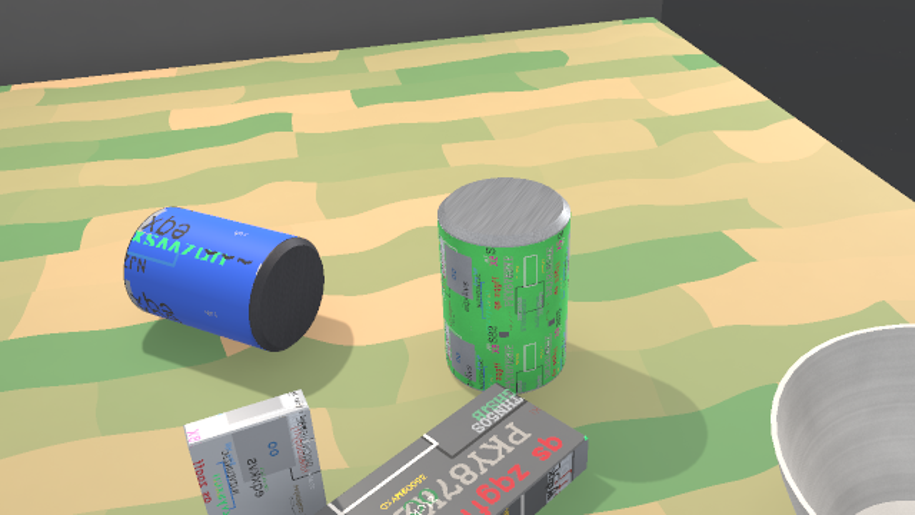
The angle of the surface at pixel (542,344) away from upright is 0 deg.
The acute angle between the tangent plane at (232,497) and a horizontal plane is 90 deg.
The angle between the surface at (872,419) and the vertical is 25 deg.
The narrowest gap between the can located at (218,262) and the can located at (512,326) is 9.1 centimetres.
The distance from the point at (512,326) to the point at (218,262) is 18.4 centimetres.
